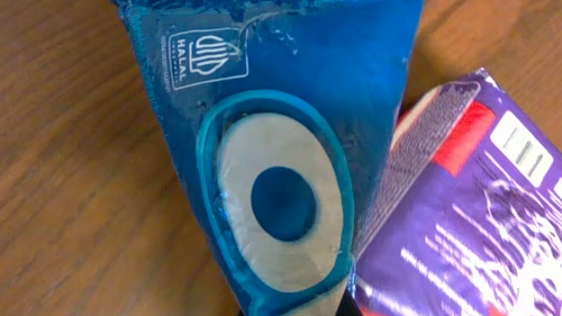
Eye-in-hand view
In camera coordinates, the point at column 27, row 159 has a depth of 16.2 cm.
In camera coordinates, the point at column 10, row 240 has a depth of 15.7 cm.
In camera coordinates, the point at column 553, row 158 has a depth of 17.7 cm.
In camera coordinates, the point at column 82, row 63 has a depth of 17.2 cm.
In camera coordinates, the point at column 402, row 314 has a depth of 14.2 cm.
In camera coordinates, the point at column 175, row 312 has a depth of 17.1 cm.
